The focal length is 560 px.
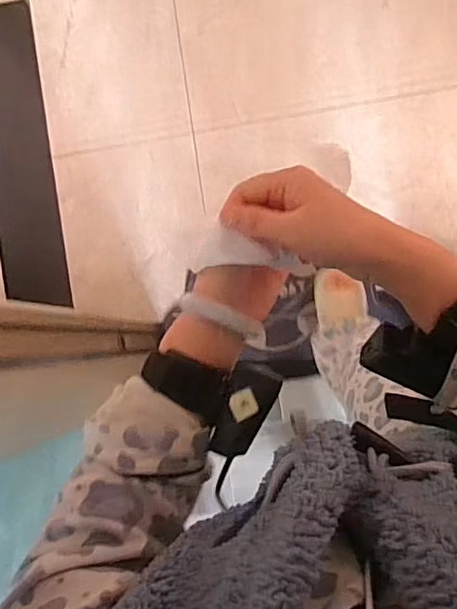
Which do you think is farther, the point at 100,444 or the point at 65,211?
the point at 65,211

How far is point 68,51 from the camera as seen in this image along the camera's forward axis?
1.44 meters

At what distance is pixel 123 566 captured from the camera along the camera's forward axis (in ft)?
1.17

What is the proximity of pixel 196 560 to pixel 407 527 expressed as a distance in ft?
0.44

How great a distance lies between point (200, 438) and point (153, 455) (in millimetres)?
38

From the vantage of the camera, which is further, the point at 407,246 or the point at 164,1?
the point at 164,1

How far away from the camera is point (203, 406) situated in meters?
0.41

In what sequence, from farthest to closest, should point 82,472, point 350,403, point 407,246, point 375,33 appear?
point 375,33, point 350,403, point 82,472, point 407,246

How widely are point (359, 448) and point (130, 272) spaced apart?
3.653 feet

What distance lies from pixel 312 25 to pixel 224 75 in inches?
9.45

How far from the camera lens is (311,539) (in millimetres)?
238

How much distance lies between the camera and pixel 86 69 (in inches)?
56.18

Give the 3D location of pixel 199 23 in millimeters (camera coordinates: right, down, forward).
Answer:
(-69, -679, 1406)

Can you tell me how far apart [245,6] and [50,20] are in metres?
0.49

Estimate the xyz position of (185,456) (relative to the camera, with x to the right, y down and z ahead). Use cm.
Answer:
(-3.1, 10.9, 39.3)

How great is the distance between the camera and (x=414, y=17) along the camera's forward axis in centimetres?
133.5

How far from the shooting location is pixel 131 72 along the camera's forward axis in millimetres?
1411

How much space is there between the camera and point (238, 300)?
16.20 inches

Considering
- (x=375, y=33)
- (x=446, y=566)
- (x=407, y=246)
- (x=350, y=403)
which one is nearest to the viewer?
(x=446, y=566)

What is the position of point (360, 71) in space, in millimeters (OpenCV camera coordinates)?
(314, -547, 1346)

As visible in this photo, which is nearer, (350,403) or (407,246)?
(407,246)

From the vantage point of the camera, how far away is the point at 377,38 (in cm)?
134.3

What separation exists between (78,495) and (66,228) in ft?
3.69
